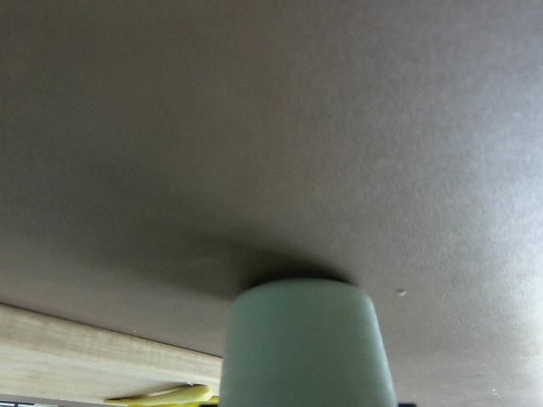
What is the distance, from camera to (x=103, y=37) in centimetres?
6.1

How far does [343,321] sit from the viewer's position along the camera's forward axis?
0.13 metres

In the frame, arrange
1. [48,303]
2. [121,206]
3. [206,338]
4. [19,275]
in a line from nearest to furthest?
[121,206]
[19,275]
[48,303]
[206,338]

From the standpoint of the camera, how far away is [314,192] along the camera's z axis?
9.7cm

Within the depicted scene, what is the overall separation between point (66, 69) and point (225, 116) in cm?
2.8

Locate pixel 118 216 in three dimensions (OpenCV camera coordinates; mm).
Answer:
(-43, 4, 109)

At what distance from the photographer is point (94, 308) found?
0.599ft

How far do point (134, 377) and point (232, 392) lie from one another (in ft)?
0.54

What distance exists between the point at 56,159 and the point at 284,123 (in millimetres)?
52

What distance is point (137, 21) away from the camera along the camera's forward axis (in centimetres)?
5.9

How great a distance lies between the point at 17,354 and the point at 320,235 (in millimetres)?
176

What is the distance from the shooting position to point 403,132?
0.08 m

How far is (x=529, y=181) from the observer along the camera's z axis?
0.09 m

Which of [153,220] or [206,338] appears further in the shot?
[206,338]

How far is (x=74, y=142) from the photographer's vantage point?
0.08 meters

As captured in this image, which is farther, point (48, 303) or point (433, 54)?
point (48, 303)

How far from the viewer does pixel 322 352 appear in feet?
0.39

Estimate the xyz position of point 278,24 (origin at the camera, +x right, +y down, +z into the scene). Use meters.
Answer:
(0.001, -0.027, 0.059)

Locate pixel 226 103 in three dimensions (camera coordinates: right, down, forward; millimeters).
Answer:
(-9, -18, 72)

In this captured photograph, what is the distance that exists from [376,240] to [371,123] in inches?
2.05

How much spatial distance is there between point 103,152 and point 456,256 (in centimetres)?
10.9

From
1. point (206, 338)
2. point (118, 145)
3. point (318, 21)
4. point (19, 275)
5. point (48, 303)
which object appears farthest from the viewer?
point (206, 338)

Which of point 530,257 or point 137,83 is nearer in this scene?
point 137,83
